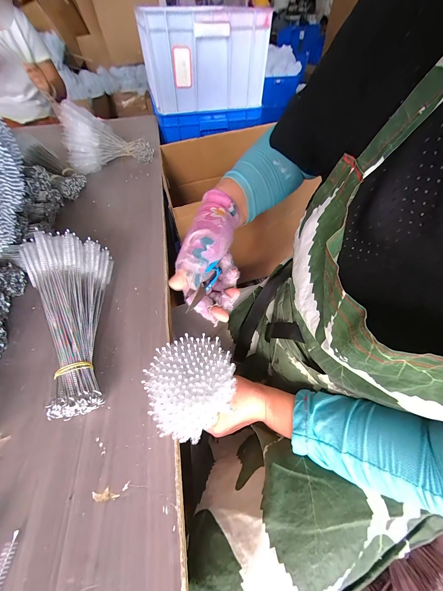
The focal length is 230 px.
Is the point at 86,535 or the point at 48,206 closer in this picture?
the point at 86,535

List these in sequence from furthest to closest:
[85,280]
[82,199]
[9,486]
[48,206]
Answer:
[82,199] > [48,206] > [85,280] > [9,486]

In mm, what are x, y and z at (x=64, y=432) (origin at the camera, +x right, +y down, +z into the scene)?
(-170, 148, 248)

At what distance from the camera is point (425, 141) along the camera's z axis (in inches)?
5.75

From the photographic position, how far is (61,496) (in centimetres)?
21.6

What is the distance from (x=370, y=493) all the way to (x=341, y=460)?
42 millimetres

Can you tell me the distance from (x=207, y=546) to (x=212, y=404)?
0.14 m

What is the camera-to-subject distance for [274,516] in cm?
22.1

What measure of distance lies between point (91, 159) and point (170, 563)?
2.605 feet

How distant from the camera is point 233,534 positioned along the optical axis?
0.720 feet

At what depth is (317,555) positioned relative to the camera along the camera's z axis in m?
0.21

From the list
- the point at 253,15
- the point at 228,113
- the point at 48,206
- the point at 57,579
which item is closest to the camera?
the point at 57,579

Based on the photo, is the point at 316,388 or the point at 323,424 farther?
the point at 316,388

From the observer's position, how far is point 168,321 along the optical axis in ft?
1.11

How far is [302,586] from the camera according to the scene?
19.9 cm

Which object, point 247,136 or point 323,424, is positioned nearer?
point 323,424

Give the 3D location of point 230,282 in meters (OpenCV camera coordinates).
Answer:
(0.011, -0.015, 0.283)

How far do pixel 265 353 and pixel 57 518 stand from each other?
30.7cm

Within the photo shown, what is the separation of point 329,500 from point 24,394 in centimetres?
36.1

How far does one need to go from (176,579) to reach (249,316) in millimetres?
314

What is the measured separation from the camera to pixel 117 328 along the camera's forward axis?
1.087 ft

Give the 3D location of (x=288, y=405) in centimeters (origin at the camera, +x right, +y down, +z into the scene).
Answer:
(8.4, 13.8, 28.7)

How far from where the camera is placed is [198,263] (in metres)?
0.22
